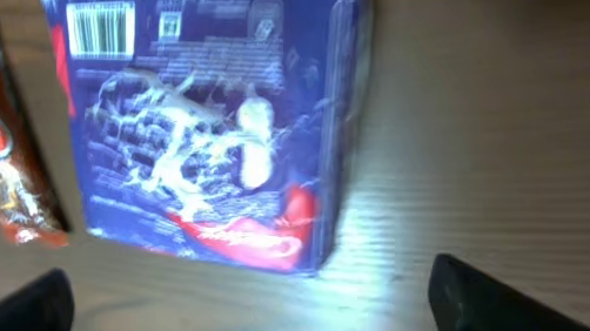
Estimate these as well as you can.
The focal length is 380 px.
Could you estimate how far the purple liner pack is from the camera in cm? 13.9cm.
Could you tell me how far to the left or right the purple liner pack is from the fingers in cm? 1.3cm to the left.
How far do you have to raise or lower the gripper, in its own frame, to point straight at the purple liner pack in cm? 4.8cm up.
